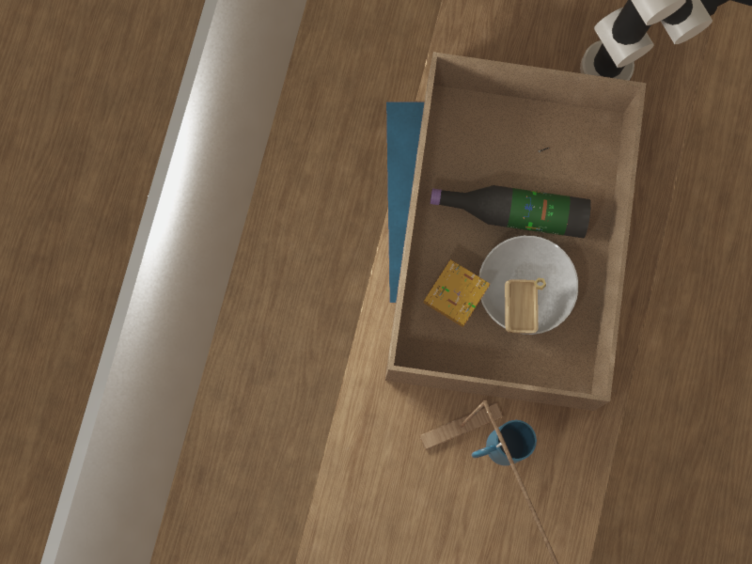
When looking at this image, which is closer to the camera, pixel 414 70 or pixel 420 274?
pixel 420 274

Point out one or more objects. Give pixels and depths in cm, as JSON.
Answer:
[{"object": "bowl", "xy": [531, 266], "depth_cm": 287.2}, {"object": "box", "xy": [456, 293], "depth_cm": 278.6}]

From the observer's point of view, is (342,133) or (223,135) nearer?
(223,135)

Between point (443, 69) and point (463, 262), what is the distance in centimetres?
37.2

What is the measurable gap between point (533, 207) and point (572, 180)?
0.453ft

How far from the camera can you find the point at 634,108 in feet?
9.262

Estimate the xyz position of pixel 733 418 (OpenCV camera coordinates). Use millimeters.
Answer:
(882, 337, 3684)

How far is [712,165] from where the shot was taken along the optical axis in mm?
3800

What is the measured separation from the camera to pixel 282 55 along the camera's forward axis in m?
3.628

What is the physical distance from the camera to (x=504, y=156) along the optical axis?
2916 millimetres

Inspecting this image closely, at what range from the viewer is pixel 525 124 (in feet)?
9.609

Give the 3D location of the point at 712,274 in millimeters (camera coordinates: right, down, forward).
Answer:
(846, -20, 3749)

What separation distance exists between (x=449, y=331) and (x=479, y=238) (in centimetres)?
19.2

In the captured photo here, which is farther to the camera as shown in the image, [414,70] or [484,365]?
[414,70]

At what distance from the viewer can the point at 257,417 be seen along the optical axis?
3.649 meters

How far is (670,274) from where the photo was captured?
374.5 centimetres

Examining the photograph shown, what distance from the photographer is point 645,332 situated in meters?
3.717

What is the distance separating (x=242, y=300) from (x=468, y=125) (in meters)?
0.994
